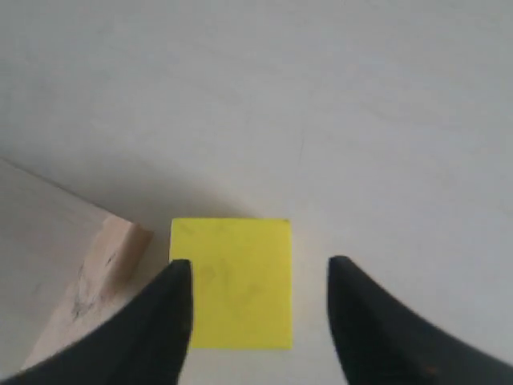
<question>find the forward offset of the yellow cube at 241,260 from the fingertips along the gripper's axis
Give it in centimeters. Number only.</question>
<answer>6.3</answer>
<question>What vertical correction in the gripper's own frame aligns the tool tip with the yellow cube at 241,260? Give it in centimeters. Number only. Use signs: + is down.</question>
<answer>3.0</answer>
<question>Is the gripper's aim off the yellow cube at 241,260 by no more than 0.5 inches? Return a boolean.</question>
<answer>false</answer>
